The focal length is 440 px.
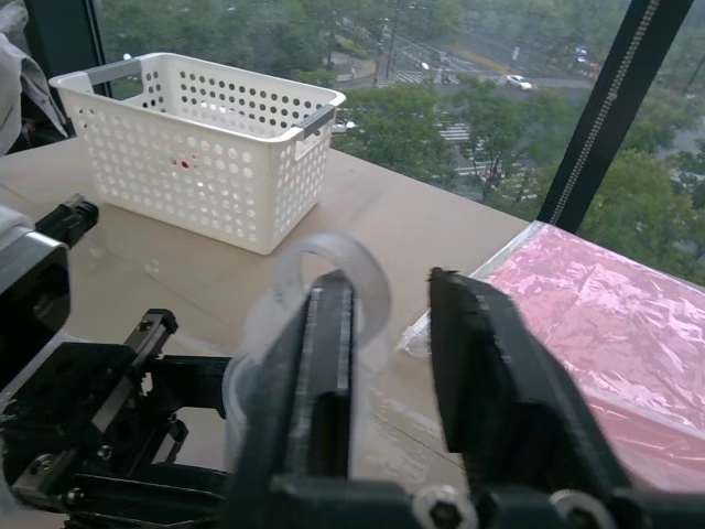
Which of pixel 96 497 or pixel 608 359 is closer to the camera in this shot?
pixel 96 497

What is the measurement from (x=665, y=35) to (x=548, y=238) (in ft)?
1.40

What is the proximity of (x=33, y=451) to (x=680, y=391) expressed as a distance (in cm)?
36.4

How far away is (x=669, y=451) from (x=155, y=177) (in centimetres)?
47.8

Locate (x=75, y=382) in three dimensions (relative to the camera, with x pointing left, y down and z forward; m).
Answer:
(0.094, 0.041, 0.147)

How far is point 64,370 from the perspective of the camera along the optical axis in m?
0.15

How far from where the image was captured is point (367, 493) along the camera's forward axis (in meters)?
0.05

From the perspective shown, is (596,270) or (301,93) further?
(301,93)

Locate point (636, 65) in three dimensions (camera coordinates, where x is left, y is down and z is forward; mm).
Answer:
(-427, -294, 635)

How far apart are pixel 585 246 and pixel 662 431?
0.20 meters

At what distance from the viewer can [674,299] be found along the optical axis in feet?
1.19

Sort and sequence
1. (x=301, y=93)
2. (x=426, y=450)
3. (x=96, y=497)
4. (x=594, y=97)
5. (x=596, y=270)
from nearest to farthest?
(x=96, y=497)
(x=426, y=450)
(x=596, y=270)
(x=301, y=93)
(x=594, y=97)

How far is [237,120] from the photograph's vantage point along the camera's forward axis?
544 mm

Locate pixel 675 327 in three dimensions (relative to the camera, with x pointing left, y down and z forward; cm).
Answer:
(-25.9, 5.1, 33.8)

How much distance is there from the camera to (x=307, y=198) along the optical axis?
1.605 feet

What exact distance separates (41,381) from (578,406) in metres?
0.16

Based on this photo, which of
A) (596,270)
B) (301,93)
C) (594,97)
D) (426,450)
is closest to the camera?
(426,450)

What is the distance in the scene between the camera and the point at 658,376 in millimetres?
303

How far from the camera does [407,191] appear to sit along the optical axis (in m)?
0.57

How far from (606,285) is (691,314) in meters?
0.06

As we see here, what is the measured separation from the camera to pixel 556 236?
0.45 m

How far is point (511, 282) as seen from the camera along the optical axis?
15.12 inches
